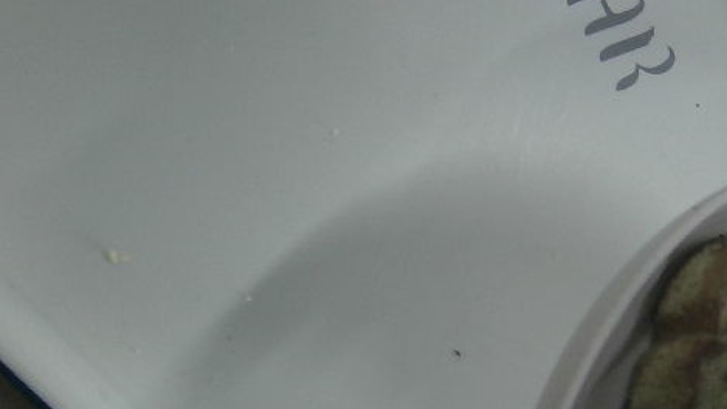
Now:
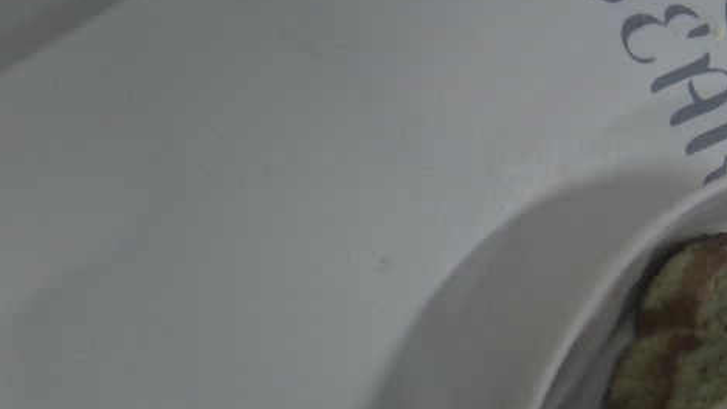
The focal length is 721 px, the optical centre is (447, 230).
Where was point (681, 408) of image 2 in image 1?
moved
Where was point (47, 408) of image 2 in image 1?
[55, 232]
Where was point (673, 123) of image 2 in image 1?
[587, 32]
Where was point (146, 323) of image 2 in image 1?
[134, 170]
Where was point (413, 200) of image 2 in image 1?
[356, 85]
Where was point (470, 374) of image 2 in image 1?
[408, 234]
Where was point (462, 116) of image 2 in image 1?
[398, 17]
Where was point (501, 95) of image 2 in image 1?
[432, 0]
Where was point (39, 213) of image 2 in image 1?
[46, 75]
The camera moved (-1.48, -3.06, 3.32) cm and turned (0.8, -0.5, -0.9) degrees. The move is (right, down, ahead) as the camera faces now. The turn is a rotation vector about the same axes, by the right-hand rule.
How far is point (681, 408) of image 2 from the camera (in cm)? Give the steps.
Match in image 1: it moved, so can't triangulate
Depth by eye ~ 16.3 cm
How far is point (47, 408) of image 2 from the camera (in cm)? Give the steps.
Match in image 1: (55, 232)
Lens distortion: small
Without the rotation = (55, 232) rotated by (-0.8, 0.5, 0.9) degrees = (63, 236)
Shift in y = 236 - 408 = -172 px
Pixels from centre = 236 - 230 = 6 px
Depth = (focal length * move down - pixels from centre * move ahead) / shift = (721 * (-3.06) - 6 * 3.32) / (-172) = (-2206.26 - 19.92) / (-172) = -2226.18 / (-172) = 12.9 cm
